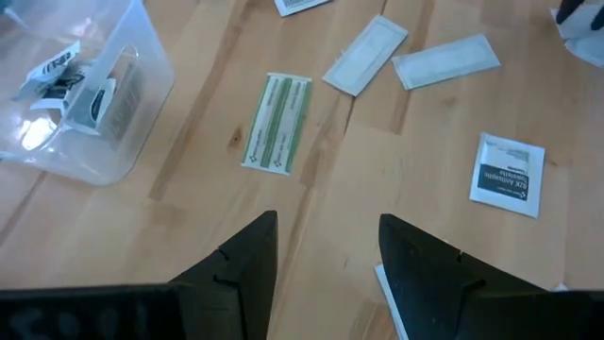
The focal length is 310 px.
**Question:** Would moving the gripper ahead by 9.2 centimetres leave its fingertips short of the small white packet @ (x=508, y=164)?
1: Yes
2: No
**Answer:** 1

**Question:** Pretend the robot grabs the greenish strip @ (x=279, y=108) and brings it to the small white packet. Does the gripper carry it left or right in the frame?
1: left
2: right
**Answer:** 2

**Question:** Should the gripper move down or up in the image to line up with the greenish strip?
1: up
2: down
**Answer:** 1

